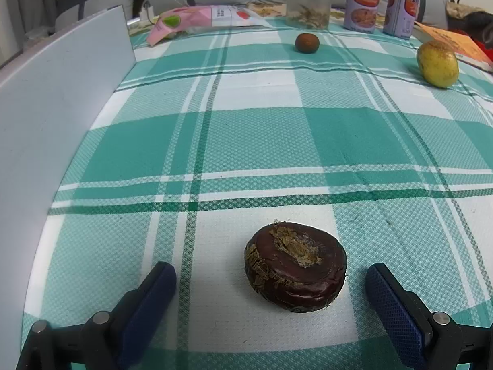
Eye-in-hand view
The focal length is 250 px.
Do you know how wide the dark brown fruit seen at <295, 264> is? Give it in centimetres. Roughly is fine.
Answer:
4 cm or so.
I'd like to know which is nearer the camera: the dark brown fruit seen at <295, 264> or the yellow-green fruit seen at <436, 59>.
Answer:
The dark brown fruit.
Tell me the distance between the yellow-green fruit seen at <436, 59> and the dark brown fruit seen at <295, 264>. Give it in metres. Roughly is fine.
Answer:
Estimated: 0.30 m.
